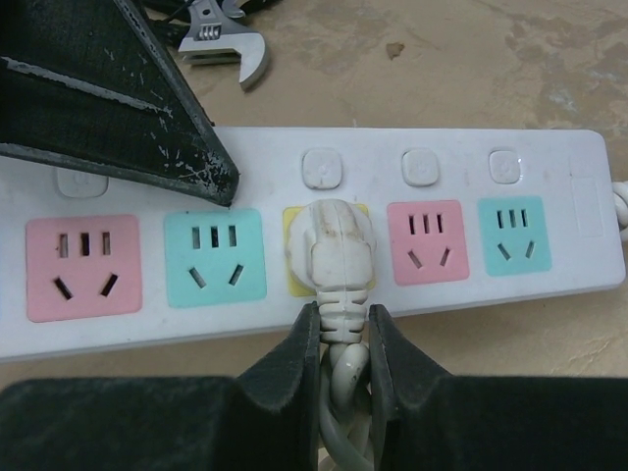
range the surface at (458,47) to the surface at (529,187): 16.6 centimeters
nearest pick (the surface at (458,47), the surface at (244,144)): The surface at (244,144)
farther from camera (the surface at (557,279) vs the surface at (337,47)): The surface at (337,47)
the surface at (387,148) depth estimate: 17.8 centimeters
the surface at (529,187) distance from lens: 18.6 centimeters
the surface at (244,144)–the surface at (557,279) distance: 14.5 centimeters
